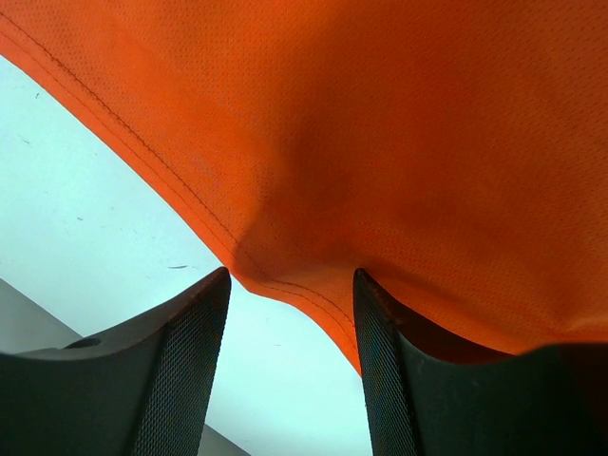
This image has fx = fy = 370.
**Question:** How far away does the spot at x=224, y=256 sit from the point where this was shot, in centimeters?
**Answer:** The z-distance from the camera to the spot at x=224, y=256 is 15.7 centimeters.

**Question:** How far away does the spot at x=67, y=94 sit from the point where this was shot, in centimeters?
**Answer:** The z-distance from the camera to the spot at x=67, y=94 is 12.8 centimeters.

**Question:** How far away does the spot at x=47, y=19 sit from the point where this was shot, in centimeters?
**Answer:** The z-distance from the camera to the spot at x=47, y=19 is 11.4 centimeters.

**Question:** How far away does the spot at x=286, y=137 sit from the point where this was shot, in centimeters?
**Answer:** The z-distance from the camera to the spot at x=286, y=137 is 11.7 centimeters.

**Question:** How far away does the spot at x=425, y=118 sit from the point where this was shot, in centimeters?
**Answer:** The z-distance from the camera to the spot at x=425, y=118 is 10.2 centimeters.

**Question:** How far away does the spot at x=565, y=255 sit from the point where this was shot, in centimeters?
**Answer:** The z-distance from the camera to the spot at x=565, y=255 is 11.1 centimeters.

